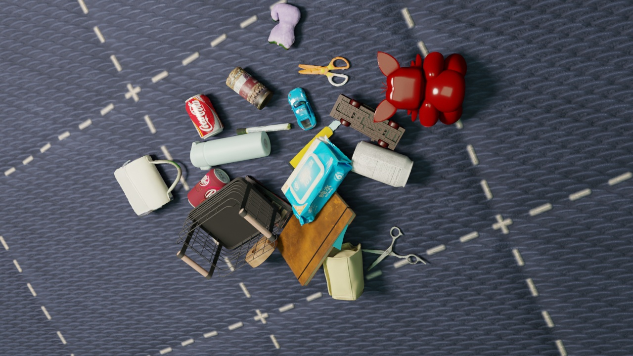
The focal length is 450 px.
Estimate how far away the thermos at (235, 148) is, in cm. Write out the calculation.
Edge pixels: (189, 157), (270, 144)
Physical size across the view ≈ 21.0 cm
Apparent size = √((270 − 189)² + (157 − 144)²) = 82 px
Depth = focal length × physical size ÷ apparent size = 450 × 21.0 ÷ 82 = 115.2 cm
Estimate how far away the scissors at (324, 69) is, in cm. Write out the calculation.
Edge pixels: (298, 65), (350, 65)
Physical size across the view ≈ 12.5 cm
Apparent size = 350 − 298 = 52 px
Depth = focal length × physical size ÷ apparent size = 450 × 12.5 ÷ 52 = 108.2 cm
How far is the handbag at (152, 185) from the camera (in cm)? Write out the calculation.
Edge pixels: (125, 195), (179, 165)
Physical size across the view ≈ 16.9 cm
Apparent size = √((179 − 125)² + (195 − 165)²) = 62 px
Depth = focal length × physical size ÷ apparent size = 450 × 16.9 ÷ 62 = 122.7 cm
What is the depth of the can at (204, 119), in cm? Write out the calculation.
Edge pixels: (193, 96), (213, 135)
Physical size across the view ≈ 11.3 cm
Apparent size = √((213 − 193)² + (135 − 96)²) = 44 px
Depth = focal length × physical size ÷ apparent size = 450 × 11.3 ÷ 44 = 115.6 cm
